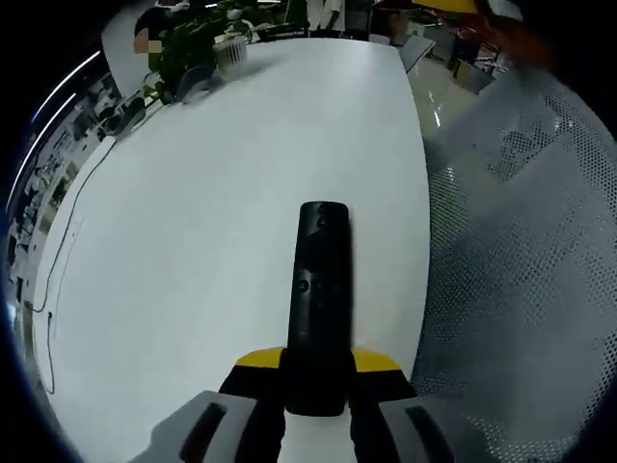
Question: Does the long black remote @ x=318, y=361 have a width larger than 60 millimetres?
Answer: no

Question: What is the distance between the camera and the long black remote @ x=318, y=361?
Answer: 101 millimetres

